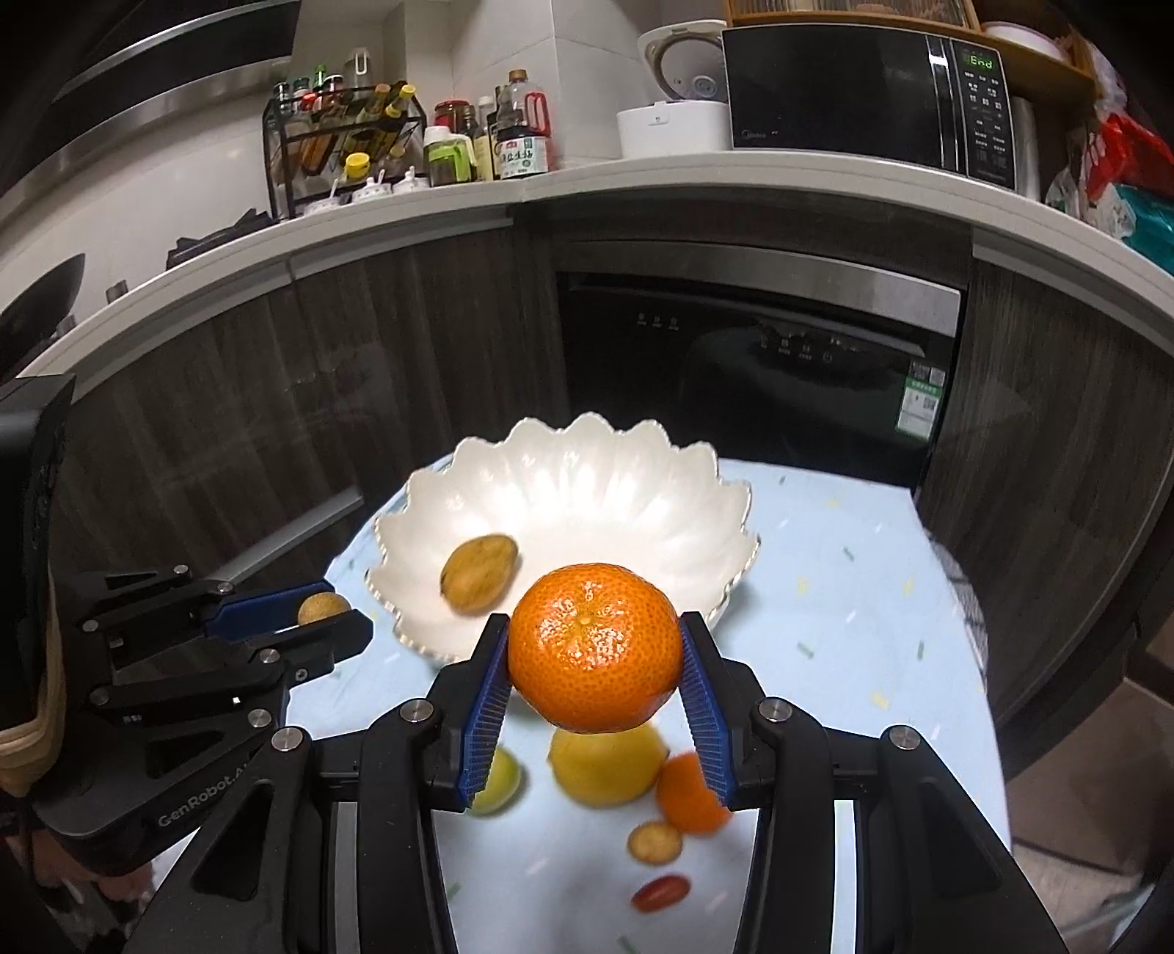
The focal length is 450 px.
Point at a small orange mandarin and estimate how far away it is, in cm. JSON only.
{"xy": [593, 630], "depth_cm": 9.5}
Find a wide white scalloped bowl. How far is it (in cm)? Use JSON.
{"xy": [588, 492], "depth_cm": 41.6}
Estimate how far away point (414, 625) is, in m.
0.271
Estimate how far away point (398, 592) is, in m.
0.291
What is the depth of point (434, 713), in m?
0.071
